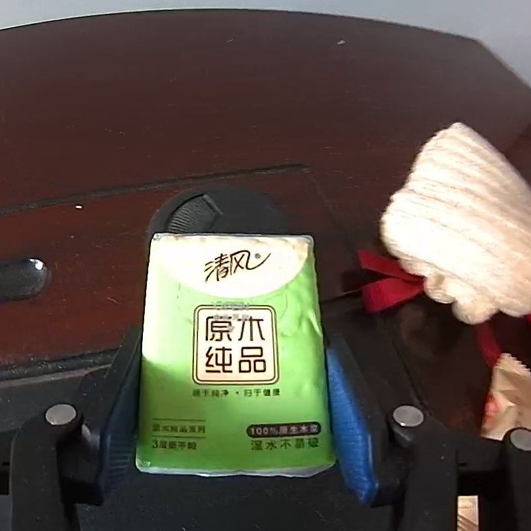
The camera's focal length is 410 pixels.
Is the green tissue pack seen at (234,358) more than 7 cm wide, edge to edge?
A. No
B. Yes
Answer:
A
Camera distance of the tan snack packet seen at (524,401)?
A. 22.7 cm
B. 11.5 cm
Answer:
B
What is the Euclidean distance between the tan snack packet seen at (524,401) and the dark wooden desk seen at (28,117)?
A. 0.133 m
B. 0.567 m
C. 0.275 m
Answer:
C
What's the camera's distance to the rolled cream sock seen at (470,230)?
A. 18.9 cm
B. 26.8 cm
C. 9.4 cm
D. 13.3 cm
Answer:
D
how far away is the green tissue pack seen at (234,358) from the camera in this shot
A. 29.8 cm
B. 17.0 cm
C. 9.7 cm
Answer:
C
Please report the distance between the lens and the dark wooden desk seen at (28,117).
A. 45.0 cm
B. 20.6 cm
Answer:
B
